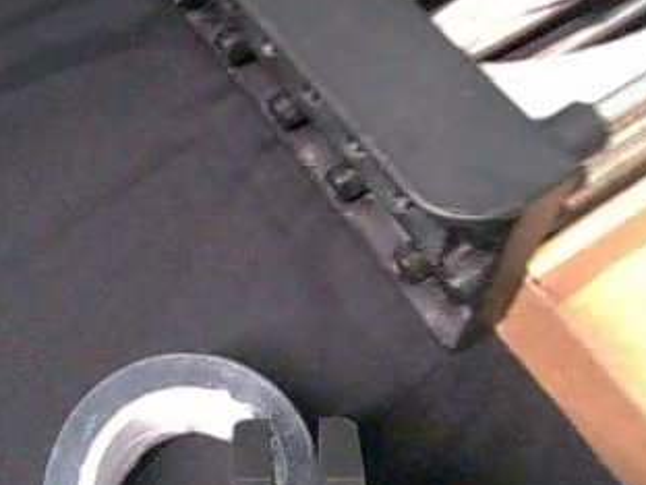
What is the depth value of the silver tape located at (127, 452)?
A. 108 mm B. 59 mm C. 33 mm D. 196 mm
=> D
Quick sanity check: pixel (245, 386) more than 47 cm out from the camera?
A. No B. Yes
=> A
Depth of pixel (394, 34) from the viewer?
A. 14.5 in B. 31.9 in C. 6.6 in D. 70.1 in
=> C
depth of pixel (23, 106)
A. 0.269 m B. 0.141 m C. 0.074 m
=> A
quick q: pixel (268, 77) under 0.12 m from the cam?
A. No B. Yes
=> A
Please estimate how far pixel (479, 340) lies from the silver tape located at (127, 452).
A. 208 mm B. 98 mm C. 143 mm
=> B
